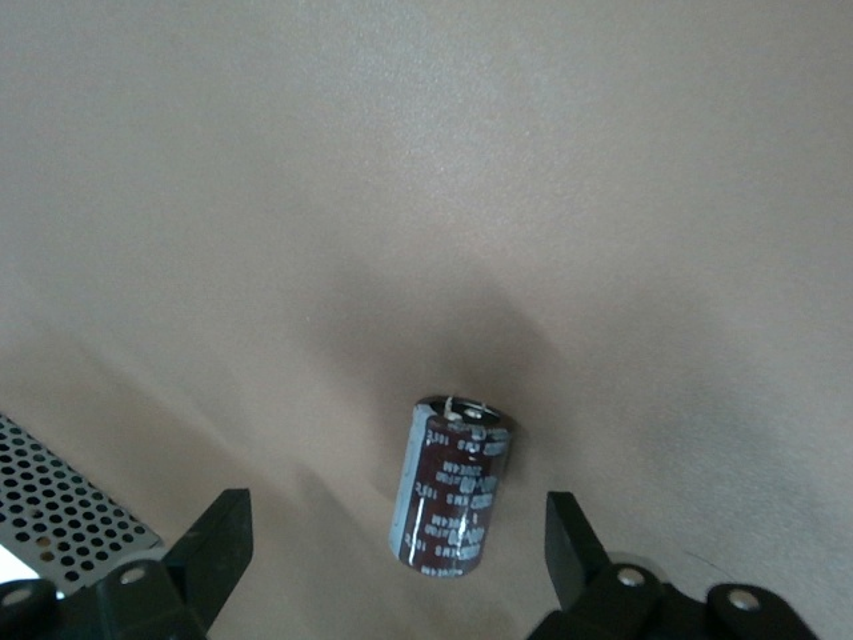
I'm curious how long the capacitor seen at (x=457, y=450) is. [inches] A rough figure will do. I make the capacitor seen at (x=457, y=450) about 2 inches.
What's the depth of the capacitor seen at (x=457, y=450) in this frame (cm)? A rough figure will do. Depth: 15 centimeters.
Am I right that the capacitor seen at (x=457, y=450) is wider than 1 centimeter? Yes
